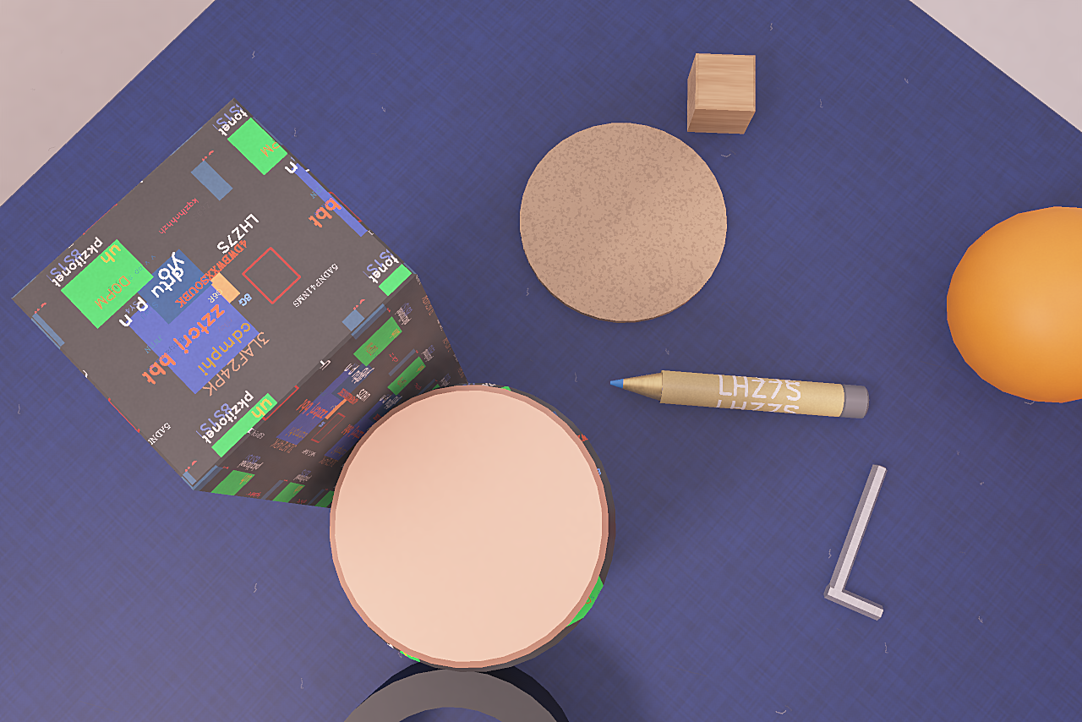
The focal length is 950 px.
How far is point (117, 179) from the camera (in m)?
0.440
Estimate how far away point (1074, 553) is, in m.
0.409
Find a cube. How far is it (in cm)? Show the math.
Position in the image: (721, 93)
Edge pixels: (721, 54), (721, 132)
Size in the image = 132 - 54 = 78 px
True size ≈ 3.4 cm
Distance from the camera = focal length × true size / size in the image = 950 × 3.4 / 78 = 41.4 cm
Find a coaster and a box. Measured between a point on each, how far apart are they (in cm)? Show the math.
Coaster: pixel (623, 222), depth ≈ 43.2 cm
Box: pixel (243, 317), depth ≈ 22.4 cm
Offset across the image ≈ 12.0 cm
Depth offset = 43.2 - 22.4 = 20.8 cm
Distance = √(offset across the image² + depth offset²) = √(12.0² + 20.8²) = 24.0 cm
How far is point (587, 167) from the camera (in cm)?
43.7
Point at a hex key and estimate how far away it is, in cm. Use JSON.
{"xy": [852, 549], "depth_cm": 40.4}
